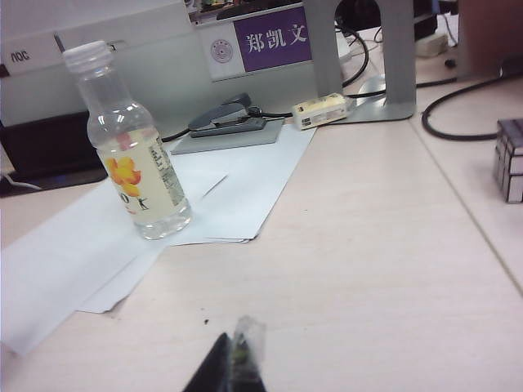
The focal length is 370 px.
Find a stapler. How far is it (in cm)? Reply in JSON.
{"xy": [230, 118], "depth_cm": 63.0}
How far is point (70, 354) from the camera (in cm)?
30.1
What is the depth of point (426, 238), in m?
0.319
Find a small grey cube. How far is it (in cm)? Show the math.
Position in the image: (511, 159)
Edge pixels: (508, 118), (508, 202)
Span in pixels = 202 - 118 = 84 px
Real span ~ 7.7 cm
Distance from the camera = focal length * real span / span in pixels = 370 * 7.7 / 84 = 33.9 cm
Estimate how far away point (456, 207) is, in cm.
34.6
